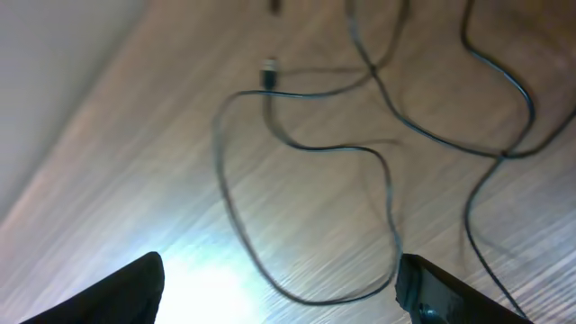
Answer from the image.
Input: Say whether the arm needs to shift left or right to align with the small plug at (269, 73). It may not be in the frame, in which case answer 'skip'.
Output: Left
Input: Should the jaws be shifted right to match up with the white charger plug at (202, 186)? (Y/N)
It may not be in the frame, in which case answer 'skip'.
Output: skip
